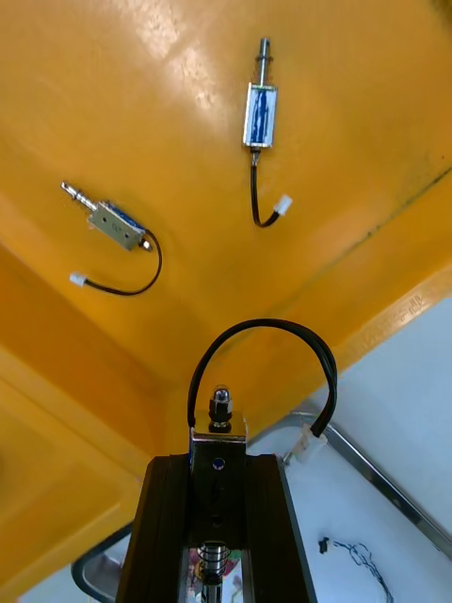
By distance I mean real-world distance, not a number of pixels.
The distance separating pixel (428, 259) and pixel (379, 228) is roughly 56 millimetres.
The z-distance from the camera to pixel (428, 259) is 182 millimetres.
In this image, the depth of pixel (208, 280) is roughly 240 millimetres.
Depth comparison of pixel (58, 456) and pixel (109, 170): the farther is pixel (58, 456).
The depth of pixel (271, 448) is 292 millimetres.
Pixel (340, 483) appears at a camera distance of 310 millimetres.
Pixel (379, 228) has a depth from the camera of 232 millimetres.
